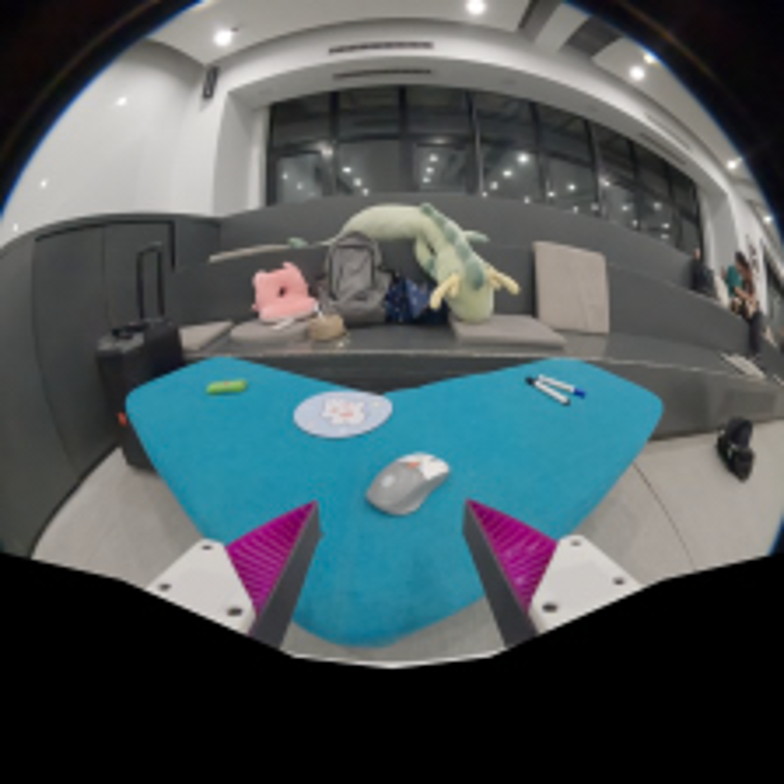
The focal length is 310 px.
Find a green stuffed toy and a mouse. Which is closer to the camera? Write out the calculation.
Green stuffed toy: at (467, 281), depth ≈ 113.7 cm
Mouse: at (404, 484), depth ≈ 36.9 cm
Depths: 36.9 < 113.7
Closer to the camera: mouse
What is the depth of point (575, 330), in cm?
137.5
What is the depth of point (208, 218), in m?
1.590
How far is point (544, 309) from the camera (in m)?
1.377
